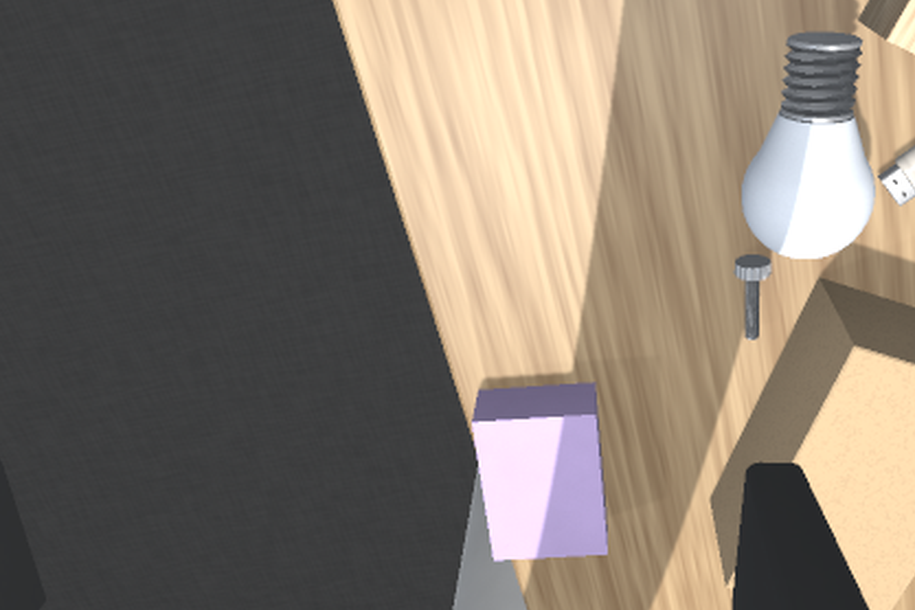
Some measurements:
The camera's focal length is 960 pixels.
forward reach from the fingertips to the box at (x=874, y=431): 232 millimeters.
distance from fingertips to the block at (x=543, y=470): 322 millimeters.
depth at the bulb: 328 millimeters.
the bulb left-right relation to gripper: Right.
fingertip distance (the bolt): 306 millimeters.
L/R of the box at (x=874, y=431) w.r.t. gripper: Right.
